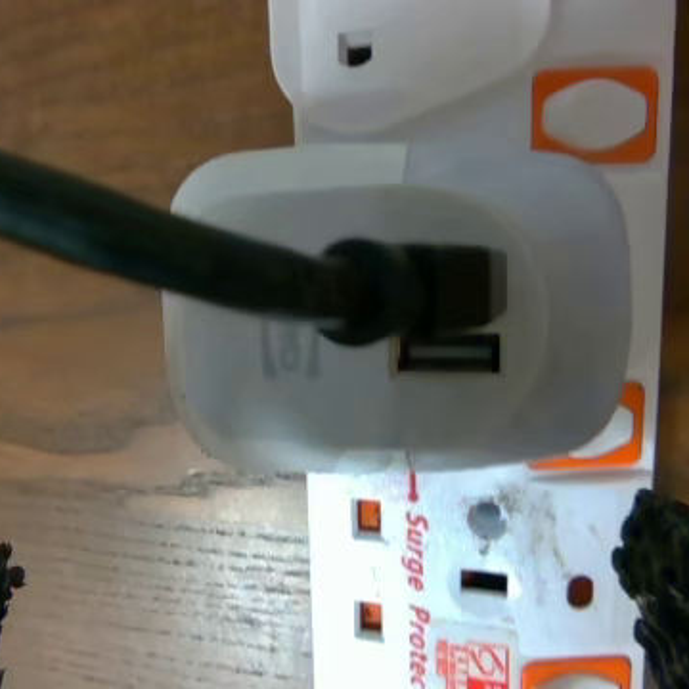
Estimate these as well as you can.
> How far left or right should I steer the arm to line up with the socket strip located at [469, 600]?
3.6 centimeters right
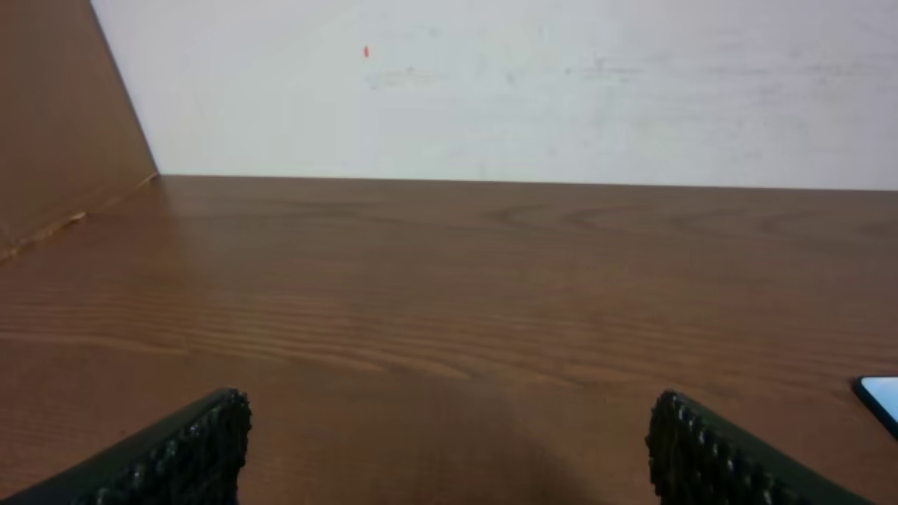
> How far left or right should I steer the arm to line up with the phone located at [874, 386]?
27.4 centimeters right
